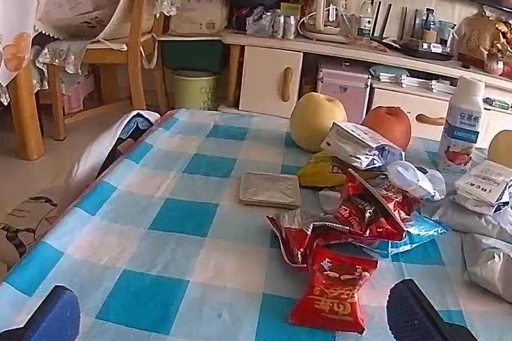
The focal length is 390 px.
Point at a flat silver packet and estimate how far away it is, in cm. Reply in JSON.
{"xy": [269, 188], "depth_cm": 40.7}
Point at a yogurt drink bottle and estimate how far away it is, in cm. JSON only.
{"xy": [460, 135], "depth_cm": 45.6}
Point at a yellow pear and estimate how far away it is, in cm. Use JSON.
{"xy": [316, 121], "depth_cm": 48.5}
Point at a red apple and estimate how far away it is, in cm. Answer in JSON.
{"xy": [390, 125], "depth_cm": 48.5}
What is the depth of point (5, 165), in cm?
139.5
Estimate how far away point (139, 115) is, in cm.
55.5
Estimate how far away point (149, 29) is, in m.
1.65
